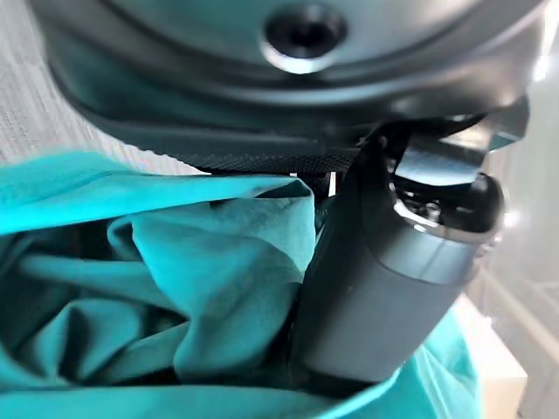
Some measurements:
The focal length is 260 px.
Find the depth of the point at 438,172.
around 6.2 cm
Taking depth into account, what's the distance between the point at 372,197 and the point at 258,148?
around 3.2 cm
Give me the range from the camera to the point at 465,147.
around 6.2 cm
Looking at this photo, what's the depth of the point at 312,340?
around 8.0 cm
